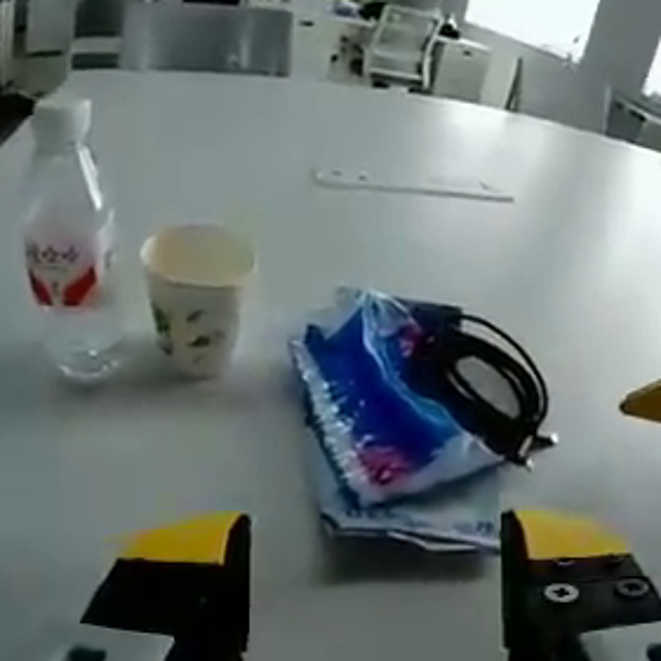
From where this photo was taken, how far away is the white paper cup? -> 0.305 m
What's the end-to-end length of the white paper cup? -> 0.095 m
